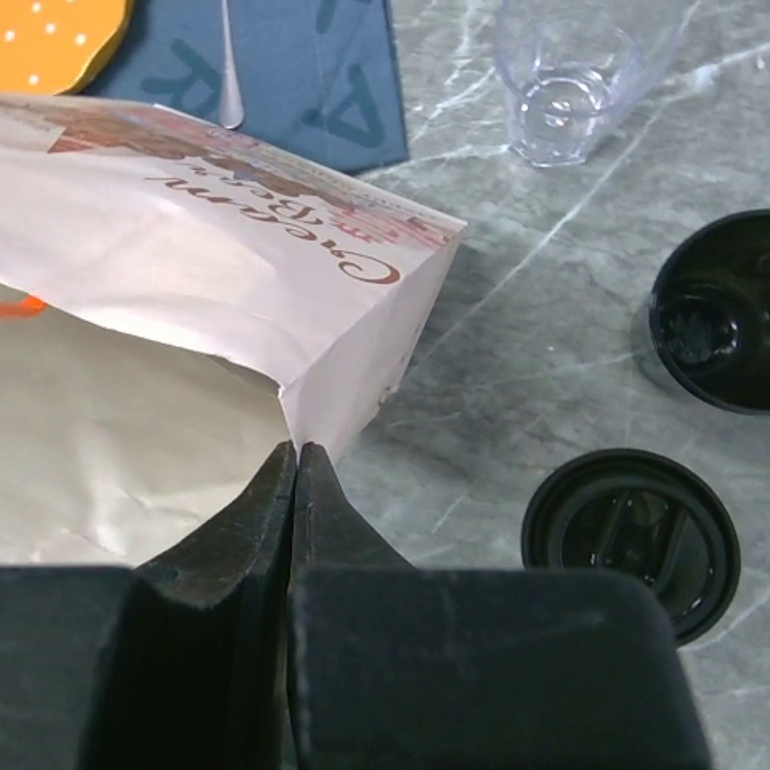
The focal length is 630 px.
The black lid at (628,512) sideways from the fingers: how far? Measure in cm. Digits only. Use signs: + is right. Answer: 13.6
Please say distance from gripper finger tip until the dark cup. Measure in cm. Digits only. Answer: 30.1
From the fingertips, how far forward (along the gripper axis) is the black lid at (628,512)? Measure in cm. Digits only. Answer: 4.9
